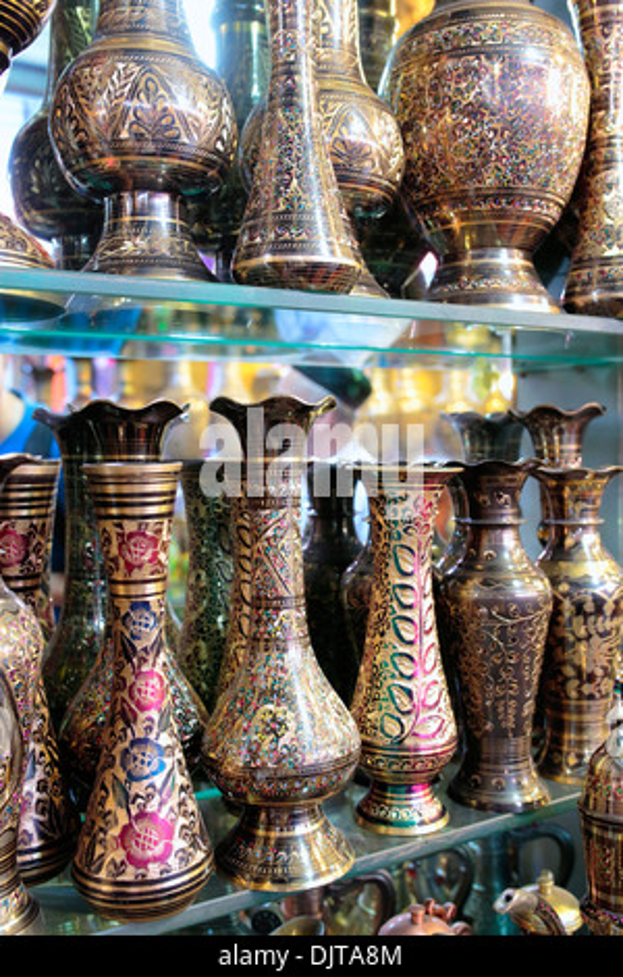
Prompt: I need the depth offset of the point at 607,206 relative to the vase with pink flower design at pixel 140,720, please. (Unit: millimeters)
Response: 251 mm.

Prompt: Could you estimate how far the vase with floral engraving at pixel 279,676 is from the camera? (Unit: millimeters)
Response: 846 mm.

Prompt: Determine whether the point at 480,231 or the point at 295,206 is closer to the camera.
Response: The point at 295,206.

Prompt: the depth at the point at 414,138? (Unit: millimeters)
Response: 998 mm.

Prompt: From the vase with floral engraving at pixel 279,676, how far is the vase with pink flower design at pixel 140,720? (Unit: millimeters)
Response: 92 mm.

Prompt: Between the point at 295,206 and the point at 480,231, how far is it? (Unit: millimeters)
Response: 199 mm.

